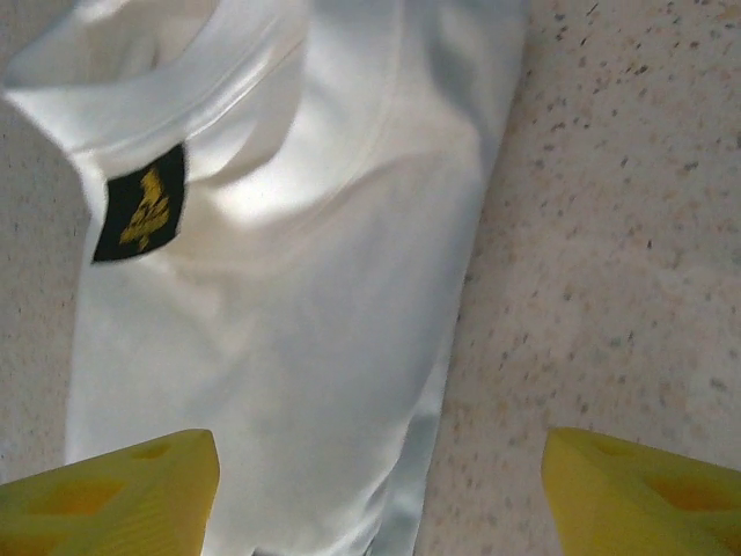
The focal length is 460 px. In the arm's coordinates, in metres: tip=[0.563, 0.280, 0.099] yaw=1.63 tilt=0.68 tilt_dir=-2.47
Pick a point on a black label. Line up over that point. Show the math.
Black label: at (145, 197)
Spot straight below the gripper: (471, 393)
Gap right in the picture ≈ -0.091 m
Gap up in the picture ≈ 0.068 m
Picture right, in the arm's axes = (cos(yaw), sin(yaw)) = (cos(1.63), sin(1.63)) = (-0.059, 0.998)
Picture up, in the arm's axes = (-sin(yaw), cos(yaw)) = (-0.998, -0.059)
Move = gap right × picture right + gap up × picture up = -0.091 × (-0.059, 0.998) + 0.068 × (-0.998, -0.059) = (-0.062, -0.095) m
Target = tip + move = (0.563, 0.280) + (-0.062, -0.095) = (0.501, 0.185) m
Length of the move = √((-0.062)² + (-0.095)²) = 0.113 m
Lined up already (within 0.02 m)? 0.113 ≥ 0.02, so no
